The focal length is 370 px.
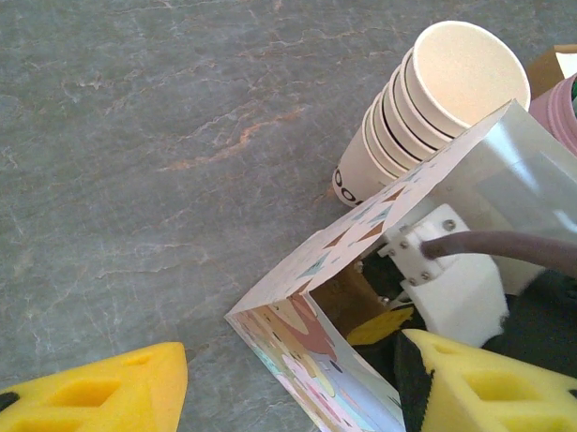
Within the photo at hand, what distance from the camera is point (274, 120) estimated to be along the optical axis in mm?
423

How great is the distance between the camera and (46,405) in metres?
0.06

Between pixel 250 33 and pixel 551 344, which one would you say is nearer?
pixel 551 344

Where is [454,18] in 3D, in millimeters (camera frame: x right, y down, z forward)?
(250, -297, 550)

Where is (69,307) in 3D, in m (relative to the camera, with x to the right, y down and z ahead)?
(-0.192, 0.081, 0.320)

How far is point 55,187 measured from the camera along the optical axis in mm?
345

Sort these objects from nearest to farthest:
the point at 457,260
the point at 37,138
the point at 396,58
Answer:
the point at 457,260 → the point at 37,138 → the point at 396,58

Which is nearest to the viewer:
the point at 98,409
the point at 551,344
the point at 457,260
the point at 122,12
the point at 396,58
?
the point at 98,409

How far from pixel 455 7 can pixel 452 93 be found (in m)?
0.43

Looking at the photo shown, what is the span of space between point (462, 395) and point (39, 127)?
41.9cm

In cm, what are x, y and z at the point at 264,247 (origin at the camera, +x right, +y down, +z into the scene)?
(-2.5, 3.3, 37.8)

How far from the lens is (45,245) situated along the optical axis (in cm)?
32.9

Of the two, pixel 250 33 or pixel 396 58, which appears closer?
pixel 250 33

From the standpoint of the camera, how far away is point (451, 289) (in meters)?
0.14

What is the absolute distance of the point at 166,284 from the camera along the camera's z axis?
1.132 ft

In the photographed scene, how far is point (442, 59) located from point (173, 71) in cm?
29.1

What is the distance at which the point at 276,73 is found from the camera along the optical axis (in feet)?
1.45

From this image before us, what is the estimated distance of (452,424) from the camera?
63 millimetres

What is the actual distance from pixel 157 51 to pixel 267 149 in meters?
0.17

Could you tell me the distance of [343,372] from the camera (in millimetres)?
134

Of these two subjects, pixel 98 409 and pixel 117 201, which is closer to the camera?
pixel 98 409

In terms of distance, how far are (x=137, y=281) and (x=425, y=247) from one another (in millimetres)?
279

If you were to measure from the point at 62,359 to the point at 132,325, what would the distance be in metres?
0.06
